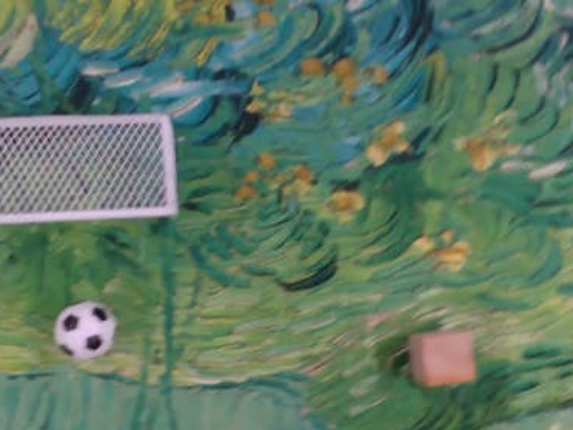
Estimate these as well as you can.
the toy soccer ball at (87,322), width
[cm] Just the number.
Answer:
3.5
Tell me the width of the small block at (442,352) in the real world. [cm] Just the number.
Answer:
3.9
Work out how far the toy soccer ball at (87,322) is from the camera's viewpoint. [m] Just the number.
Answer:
0.412
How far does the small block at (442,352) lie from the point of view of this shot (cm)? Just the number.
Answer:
43.1
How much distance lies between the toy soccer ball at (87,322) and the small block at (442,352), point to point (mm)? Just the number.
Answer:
217
